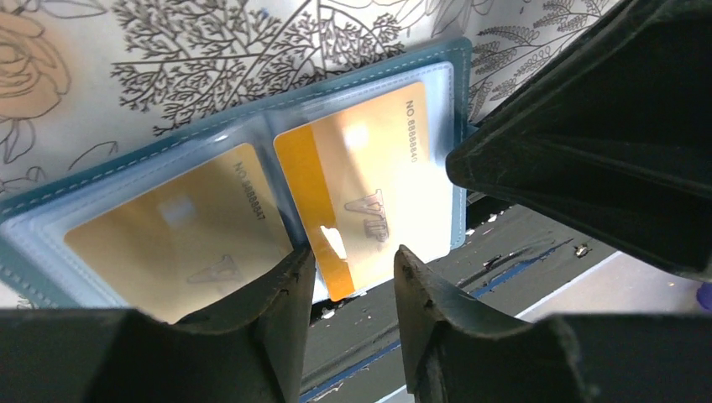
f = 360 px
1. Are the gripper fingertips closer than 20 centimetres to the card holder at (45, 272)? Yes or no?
yes
